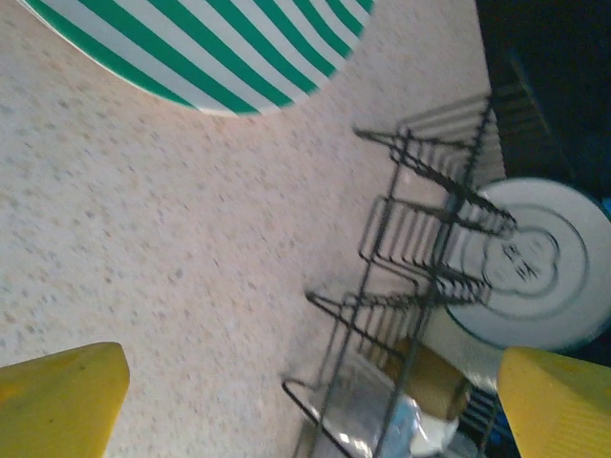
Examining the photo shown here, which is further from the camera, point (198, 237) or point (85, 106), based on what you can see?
point (198, 237)

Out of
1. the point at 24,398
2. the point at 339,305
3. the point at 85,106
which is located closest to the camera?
the point at 24,398

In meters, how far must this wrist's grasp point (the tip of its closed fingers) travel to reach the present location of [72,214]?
0.149

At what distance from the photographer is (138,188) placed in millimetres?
199

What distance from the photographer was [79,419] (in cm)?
7.6

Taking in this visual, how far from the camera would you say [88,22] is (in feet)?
0.487

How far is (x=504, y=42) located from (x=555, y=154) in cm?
20.2

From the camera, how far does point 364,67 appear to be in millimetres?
302

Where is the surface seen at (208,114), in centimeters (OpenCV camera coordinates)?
(-5.7, -6.6, 21.7)

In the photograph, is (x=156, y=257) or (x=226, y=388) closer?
(x=156, y=257)

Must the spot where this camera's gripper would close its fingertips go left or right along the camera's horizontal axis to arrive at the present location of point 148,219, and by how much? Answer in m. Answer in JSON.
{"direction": "left", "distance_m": 0.089}

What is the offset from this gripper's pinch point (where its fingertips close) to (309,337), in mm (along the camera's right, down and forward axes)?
(3, 67, 252)

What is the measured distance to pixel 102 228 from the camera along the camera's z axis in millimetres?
191

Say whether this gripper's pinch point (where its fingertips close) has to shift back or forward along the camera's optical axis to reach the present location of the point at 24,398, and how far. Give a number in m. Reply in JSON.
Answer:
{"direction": "back", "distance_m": 0.028}

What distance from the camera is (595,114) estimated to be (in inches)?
17.71

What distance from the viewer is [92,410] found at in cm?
8.1

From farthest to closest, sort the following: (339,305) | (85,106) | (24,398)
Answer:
(339,305) → (85,106) → (24,398)

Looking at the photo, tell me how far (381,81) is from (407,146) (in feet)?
0.246

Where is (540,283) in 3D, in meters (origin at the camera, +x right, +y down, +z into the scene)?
(0.263, 0.062, 0.411)

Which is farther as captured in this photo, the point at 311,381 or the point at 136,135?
the point at 311,381

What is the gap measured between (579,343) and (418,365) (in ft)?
0.522

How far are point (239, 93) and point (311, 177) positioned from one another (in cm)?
10.4

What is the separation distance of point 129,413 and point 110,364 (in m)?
0.178

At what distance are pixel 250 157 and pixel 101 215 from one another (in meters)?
0.097

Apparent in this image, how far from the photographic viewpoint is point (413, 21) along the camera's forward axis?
333mm

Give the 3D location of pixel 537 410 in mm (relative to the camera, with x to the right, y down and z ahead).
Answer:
(49, 39, 78)

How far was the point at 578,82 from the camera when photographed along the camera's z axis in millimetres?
426
